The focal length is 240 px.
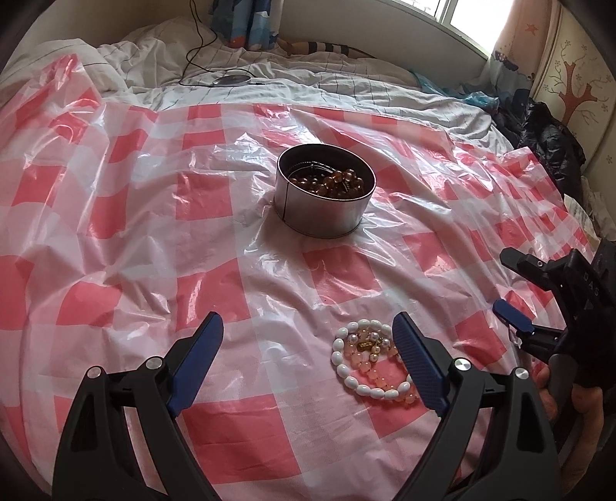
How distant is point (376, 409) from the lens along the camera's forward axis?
0.129 m

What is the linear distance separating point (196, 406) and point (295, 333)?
85 millimetres

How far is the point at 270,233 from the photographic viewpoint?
0.215m

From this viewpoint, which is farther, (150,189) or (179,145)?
(179,145)

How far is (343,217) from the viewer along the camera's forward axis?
21.4cm

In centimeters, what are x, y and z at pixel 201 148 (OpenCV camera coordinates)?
(-12.7, -12.3, 24.8)

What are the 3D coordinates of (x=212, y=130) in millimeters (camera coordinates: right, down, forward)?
(-134, -172, 290)

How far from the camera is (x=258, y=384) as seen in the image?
0.128 m

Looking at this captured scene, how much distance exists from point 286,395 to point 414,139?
494 mm

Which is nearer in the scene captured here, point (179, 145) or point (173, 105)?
point (179, 145)

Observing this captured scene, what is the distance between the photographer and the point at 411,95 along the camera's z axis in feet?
2.017

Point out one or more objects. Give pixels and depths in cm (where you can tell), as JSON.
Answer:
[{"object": "bead bracelets", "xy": [372, 362]}, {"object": "tin", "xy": [323, 189], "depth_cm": 22.1}]

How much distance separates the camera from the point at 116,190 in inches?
7.56

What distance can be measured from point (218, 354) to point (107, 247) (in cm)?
15.7

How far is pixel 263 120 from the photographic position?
341 mm

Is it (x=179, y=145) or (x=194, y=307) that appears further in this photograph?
(x=179, y=145)

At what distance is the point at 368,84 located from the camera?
1.995 feet

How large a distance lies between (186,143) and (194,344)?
0.270 metres
